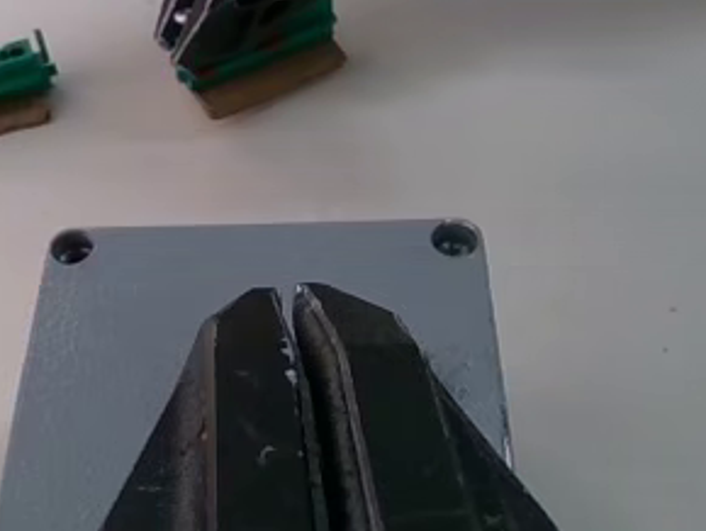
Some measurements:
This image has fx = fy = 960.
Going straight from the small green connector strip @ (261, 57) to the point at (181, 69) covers 22 mm.
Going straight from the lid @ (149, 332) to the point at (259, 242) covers 25 mm.
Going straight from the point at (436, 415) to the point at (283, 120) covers 197 mm.
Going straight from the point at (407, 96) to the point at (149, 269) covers 125 mm.
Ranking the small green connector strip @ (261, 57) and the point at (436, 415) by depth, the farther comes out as the small green connector strip @ (261, 57).
